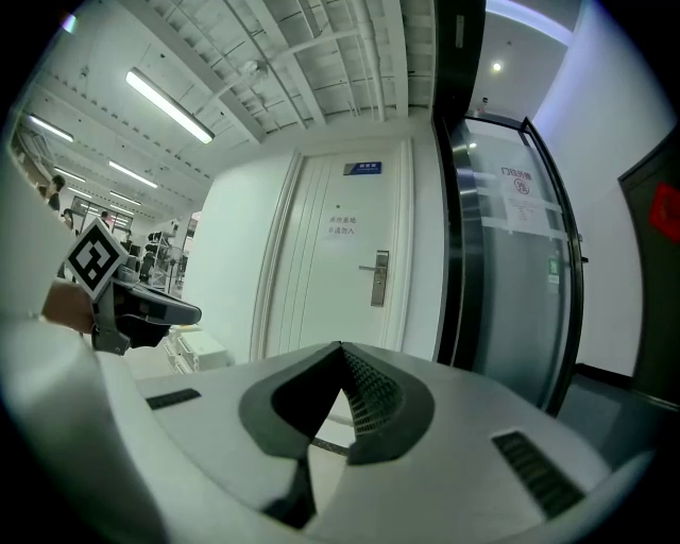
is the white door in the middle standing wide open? no, it's shut
Which sits closer to the camera, the point at x=373, y=339 or the point at x=276, y=344, in this frame? Looking at the point at x=373, y=339 and the point at x=276, y=344, what sits nearer the lens is the point at x=373, y=339.
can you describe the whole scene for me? a wide fisheye view shows an indoor space with white walls and exposed pipes and beams overhead. a white door with a blue sign is straight ahead, with a dark-framed glass door to its right and a bright room with long ceiling lights off to the left. dark gripper jaws fill the bottom, and another device with a black and white square marker is at the left.
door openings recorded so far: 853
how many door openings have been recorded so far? 853 door openings
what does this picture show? a gripper's view of a white door beside a glass door, in a bright indoor space with long ceiling lights.
